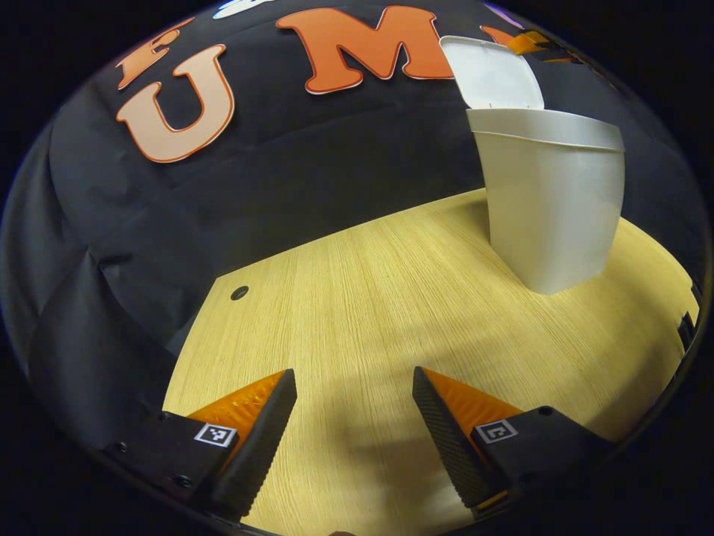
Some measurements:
Q: dist the spot at (393, 351) to the spot at (256, 368), in mm? Answer in a sentence.
A: The Euclidean distance from the spot at (393, 351) to the spot at (256, 368) measures 197 mm.
Q: Tell me how far into the scene the spot at (393, 351) sits, measured from the camera. I need it in mm. Answer in a sentence.
A: From the viewpoint of this photo, the spot at (393, 351) is 257 mm away.
Q: Next: the spot at (344, 289) or the spot at (377, 184), which is closer to the camera? Answer in a sentence.
A: Checking the spot at (344, 289) against the spot at (377, 184), the one with less depth is the spot at (344, 289).
Q: How much distance lies between the spot at (365, 198) and the spot at (292, 125), point to point, in mm? Answer in a sentence.
A: A straight line from the spot at (365, 198) to the spot at (292, 125) would be 225 mm long.
